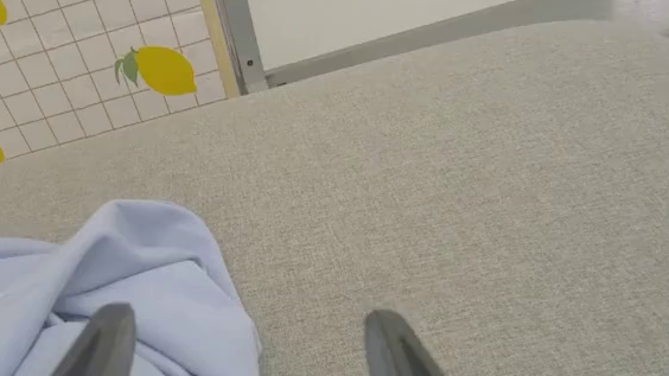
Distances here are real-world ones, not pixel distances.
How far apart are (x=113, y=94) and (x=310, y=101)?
0.593m

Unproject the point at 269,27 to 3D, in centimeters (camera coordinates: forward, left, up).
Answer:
(109.1, 11.7, 28.5)

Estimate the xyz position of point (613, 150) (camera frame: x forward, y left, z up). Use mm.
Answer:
(334, -142, 18)

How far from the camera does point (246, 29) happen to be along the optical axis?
1.062 m

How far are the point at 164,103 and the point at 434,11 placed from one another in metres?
0.528

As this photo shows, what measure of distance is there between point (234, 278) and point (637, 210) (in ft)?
0.619

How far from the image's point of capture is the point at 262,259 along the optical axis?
28.8cm

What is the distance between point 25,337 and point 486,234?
0.681 feet

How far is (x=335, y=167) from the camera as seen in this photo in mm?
346

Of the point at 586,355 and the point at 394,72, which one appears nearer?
the point at 586,355

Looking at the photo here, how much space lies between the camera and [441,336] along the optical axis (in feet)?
0.798

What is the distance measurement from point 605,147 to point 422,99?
111mm

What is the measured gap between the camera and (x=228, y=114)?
0.428m

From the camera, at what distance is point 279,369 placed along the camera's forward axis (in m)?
0.234

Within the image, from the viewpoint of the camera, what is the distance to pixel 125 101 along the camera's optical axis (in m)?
0.921

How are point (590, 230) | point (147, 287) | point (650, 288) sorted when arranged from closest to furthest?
point (147, 287), point (650, 288), point (590, 230)

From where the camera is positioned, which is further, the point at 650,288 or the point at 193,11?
the point at 193,11

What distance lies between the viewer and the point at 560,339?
239 mm

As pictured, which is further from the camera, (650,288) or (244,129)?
(244,129)

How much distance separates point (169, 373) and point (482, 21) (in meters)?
1.112

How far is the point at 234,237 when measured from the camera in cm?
30.3

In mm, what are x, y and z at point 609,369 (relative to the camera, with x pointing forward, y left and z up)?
(228, -101, -68)

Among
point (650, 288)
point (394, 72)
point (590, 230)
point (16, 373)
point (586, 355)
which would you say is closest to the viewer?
point (16, 373)
